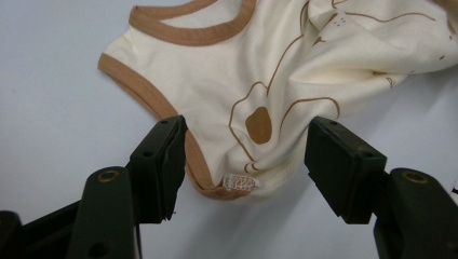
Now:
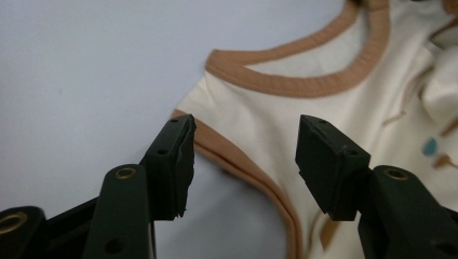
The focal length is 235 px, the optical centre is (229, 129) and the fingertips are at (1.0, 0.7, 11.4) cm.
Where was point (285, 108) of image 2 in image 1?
[192, 54]
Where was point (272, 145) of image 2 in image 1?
[182, 82]
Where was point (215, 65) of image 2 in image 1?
[137, 20]
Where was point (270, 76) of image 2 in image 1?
[179, 28]
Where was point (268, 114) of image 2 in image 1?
[180, 60]
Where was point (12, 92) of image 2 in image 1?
out of view
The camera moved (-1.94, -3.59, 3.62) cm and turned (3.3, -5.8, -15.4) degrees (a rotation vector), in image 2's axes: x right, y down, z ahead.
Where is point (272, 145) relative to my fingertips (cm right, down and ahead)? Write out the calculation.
In image 1: (182, 82)
Lens distortion: small
Without the rotation = (182, 82) rotated by (-3.3, 5.8, 15.4) degrees = (218, 89)
Parallax in y = 89 - 145 = -56 px
Pixels from centre = 89 - 129 = -40 px
Depth = (focal length · move down - pixels from centre · move ahead) / parallax = (235 · (-3.59) - (-40) · 3.62) / (-56) = (-843.65 - (-144.8)) / (-56) = -698.85 / (-56) = 12.5 cm
Right of the camera = (x - centre x) · depth / focal length = (272 - 229) · 12.5 / 235 = 2.3 cm
Down from the camera = (y - centre y) · depth / focal length = (145 - 129) · 12.5 / 235 = 0.9 cm
From the fingertips = (right, down, depth) - fingertips = (2.3, 0.9, 12.5) - (1.0, 0.7, 11.4) = (1.3, 0.2, 1.1) cm
Between the fingers? maybe
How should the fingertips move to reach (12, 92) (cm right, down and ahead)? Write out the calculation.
In image 1: out of view, so can't triangulate
Depth by eye ≈ 14.7 cm
Right of the camera ≈ -13.7 cm
Down from the camera ≈ -2.4 cm
From the fingertips = (right, down, depth) - fingertips = (-13.7, -2.4, 14.7) - (1.0, 0.7, 11.4) = (-14.7, -3.1, 3.3) cm
Between the fingers? no
